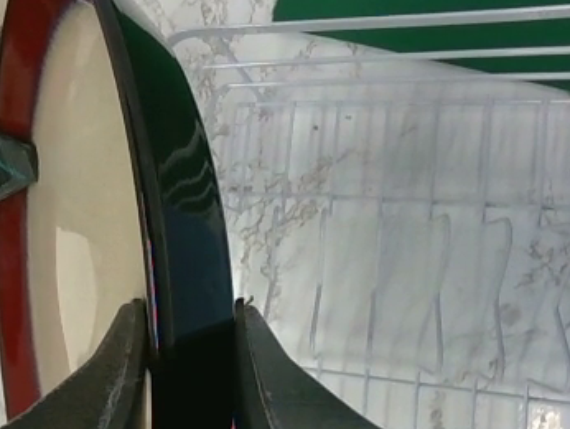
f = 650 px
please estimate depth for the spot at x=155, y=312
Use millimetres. 109 millimetres
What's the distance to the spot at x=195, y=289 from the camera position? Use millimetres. 114 millimetres
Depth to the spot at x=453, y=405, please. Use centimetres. 40.7 centimetres
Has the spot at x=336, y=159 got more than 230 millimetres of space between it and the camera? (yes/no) Yes
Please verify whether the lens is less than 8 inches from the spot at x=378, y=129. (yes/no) No
